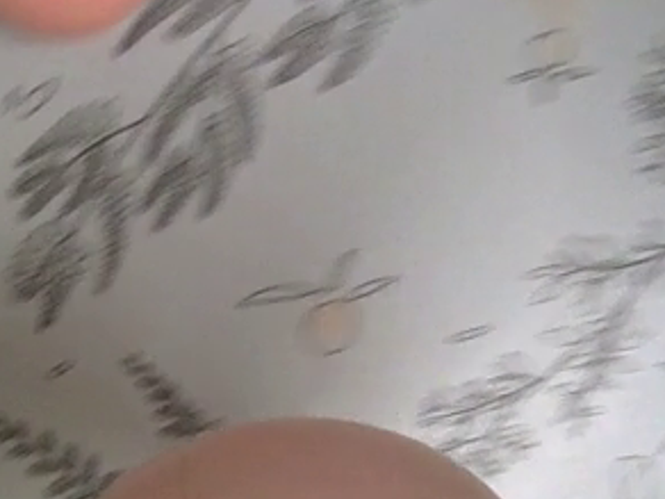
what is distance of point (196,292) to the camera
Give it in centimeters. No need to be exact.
13 centimetres
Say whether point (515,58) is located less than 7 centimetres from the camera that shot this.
nope
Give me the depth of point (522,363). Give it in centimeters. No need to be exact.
14 centimetres
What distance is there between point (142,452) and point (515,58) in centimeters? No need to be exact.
8 centimetres
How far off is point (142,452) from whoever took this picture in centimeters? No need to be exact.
13 centimetres
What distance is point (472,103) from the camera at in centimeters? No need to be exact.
13 centimetres
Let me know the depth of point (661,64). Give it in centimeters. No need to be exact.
14 centimetres
